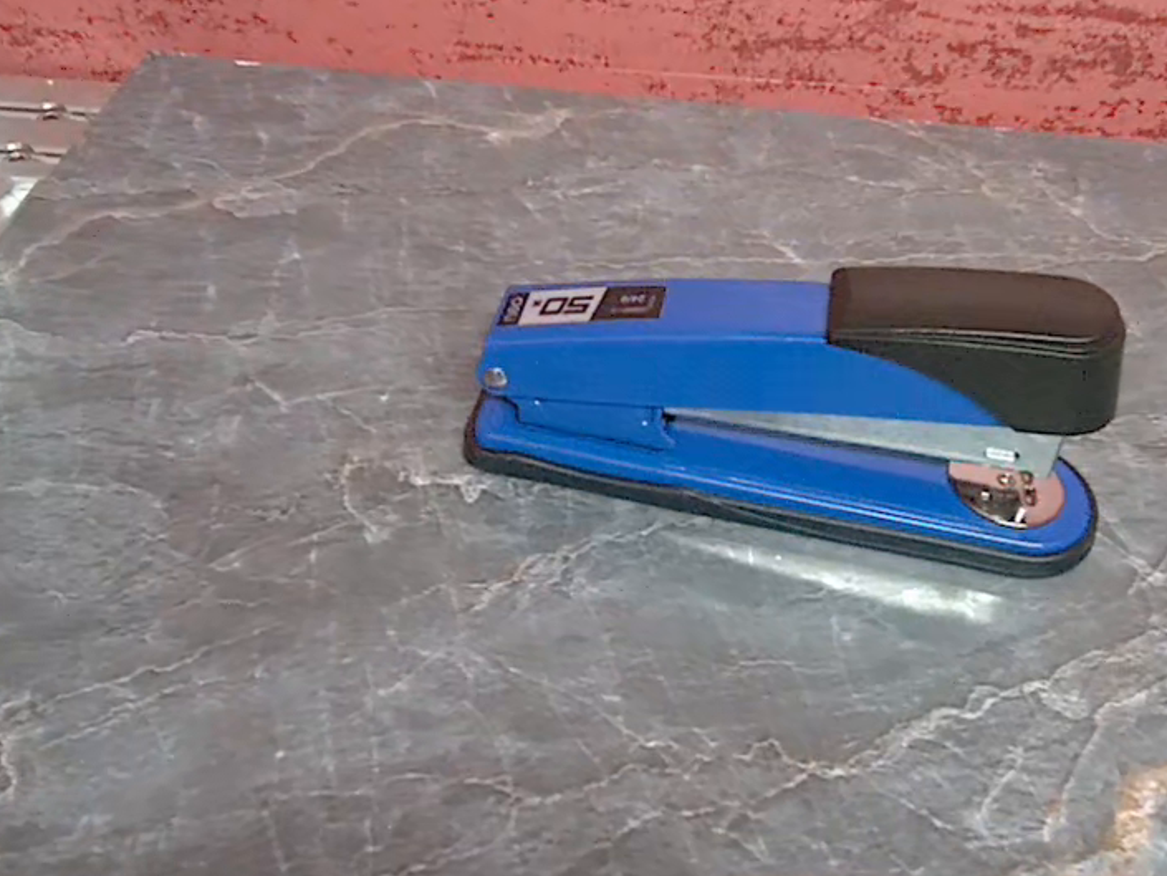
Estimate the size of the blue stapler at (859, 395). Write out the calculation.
Actual span ≈ 13.9 cm
Opposite edges: (488, 334), (1086, 433)
Span in pixels = √((1086 − 488)² + (433 − 334)²) = 606 px
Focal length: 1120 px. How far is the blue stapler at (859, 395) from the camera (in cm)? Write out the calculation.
Distance = focal length × actual span ÷ span in pixels = 1120 × 13.9 ÷ 606 = 25.7 cm
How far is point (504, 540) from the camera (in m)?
0.266
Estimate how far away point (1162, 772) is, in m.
0.233
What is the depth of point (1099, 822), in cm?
22.5
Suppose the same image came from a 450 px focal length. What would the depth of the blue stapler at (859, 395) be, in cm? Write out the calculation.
Distance = focal length × actual span ÷ span in pixels = 450 × 13.9 ÷ 606 = 10.3 cm
